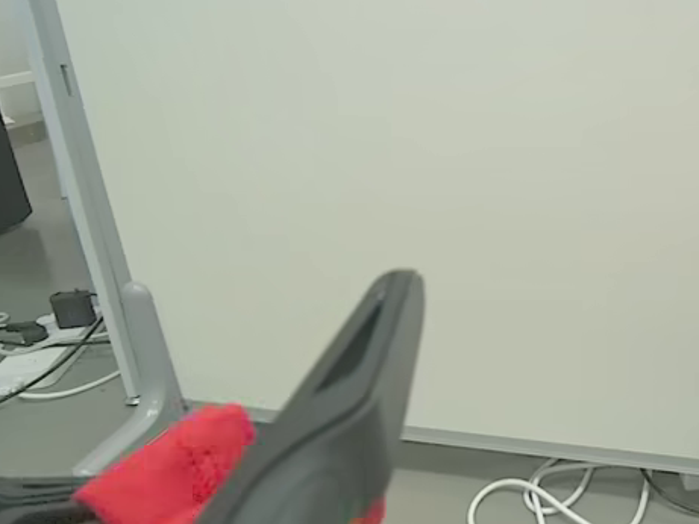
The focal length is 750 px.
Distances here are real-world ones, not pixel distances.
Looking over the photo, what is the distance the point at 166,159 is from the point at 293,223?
0.164 m

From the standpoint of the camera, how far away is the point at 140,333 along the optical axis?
1032 millimetres

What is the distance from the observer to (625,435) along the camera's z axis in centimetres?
75.3

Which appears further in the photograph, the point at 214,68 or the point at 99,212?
the point at 99,212

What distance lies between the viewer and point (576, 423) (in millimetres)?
778

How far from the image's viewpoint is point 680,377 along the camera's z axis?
0.694 metres

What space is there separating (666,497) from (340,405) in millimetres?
822

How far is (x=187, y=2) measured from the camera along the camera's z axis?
2.683ft

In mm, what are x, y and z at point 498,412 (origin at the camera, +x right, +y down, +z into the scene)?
(162, 170, 826)

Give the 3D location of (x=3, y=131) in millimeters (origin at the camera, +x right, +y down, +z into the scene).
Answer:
(-896, -352, 2317)

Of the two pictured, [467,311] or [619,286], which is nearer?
[619,286]

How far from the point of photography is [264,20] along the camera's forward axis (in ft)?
2.557

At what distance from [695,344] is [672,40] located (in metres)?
0.294

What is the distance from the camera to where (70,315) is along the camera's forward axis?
151.2cm

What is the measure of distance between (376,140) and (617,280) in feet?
0.913

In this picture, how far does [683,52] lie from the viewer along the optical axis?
0.578 metres

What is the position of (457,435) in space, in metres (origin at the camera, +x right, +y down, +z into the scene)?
(0.121, 0.202, 0.866)

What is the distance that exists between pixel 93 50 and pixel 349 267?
1.181 feet

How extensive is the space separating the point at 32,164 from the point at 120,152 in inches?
80.38

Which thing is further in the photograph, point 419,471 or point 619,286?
point 419,471

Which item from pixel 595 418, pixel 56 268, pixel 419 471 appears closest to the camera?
pixel 595 418

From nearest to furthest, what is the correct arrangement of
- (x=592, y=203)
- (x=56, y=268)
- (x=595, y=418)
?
(x=592, y=203)
(x=595, y=418)
(x=56, y=268)

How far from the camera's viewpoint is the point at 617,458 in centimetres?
76.7
